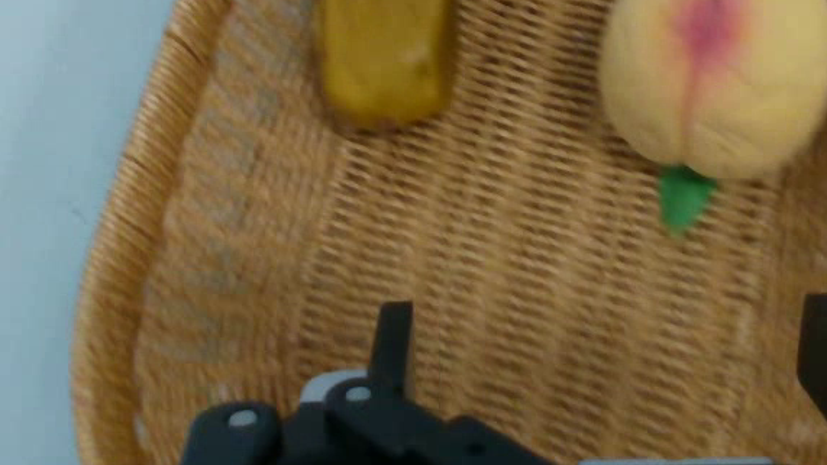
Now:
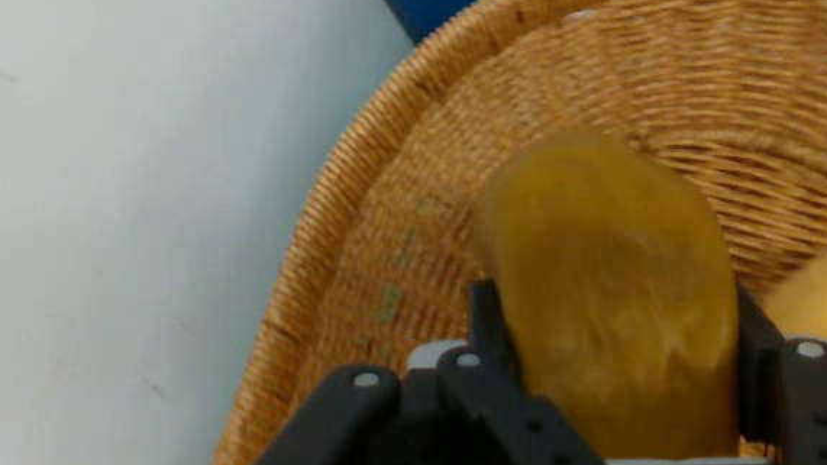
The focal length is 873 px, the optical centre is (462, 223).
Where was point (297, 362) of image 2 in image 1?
[195, 83]
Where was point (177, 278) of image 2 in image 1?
[89, 103]
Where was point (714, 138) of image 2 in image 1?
out of view
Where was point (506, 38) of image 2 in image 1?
out of view
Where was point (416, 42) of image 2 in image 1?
out of view
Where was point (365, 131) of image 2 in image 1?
out of view
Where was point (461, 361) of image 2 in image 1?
on the gripper
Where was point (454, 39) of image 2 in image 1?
out of view
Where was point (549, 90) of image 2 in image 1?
out of view
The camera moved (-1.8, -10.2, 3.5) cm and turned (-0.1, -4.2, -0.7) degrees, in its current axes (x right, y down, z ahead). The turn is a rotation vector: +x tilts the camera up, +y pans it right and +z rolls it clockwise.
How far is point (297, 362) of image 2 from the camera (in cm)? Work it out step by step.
Same point in image 1: (195, 83)
Lens distortion: small
Corrected for the turn = (195, 83) rotated by (0.1, 4.2, 0.7) degrees = (265, 81)
Disparity in y = 81 - 362 = -281 px
Pixels from centre = 81 - 223 = -142 px
Depth = (focal length * move down - pixels from centre * move ahead) / disparity = (873 * (-10.2) - (-142) * 3.5) / (-281) = (-8904.6 - (-497)) / (-281) = -8407.6 / (-281) = 29.9 cm
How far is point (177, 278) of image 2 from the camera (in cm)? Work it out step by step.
Same point in image 1: (89, 103)
Lens distortion: small
Corrected for the turn = (89, 103) rotated by (0.1, 4.2, 0.7) degrees = (164, 101)
Disparity in y = 101 - 278 = -177 px
Pixels from centre = 101 - 223 = -122 px
Depth = (focal length * move down - pixels from centre * move ahead) / disparity = (873 * (-10.2) - (-122) * 3.5) / (-177) = (-8904.6 - (-427)) / (-177) = -8477.6 / (-177) = 47.9 cm
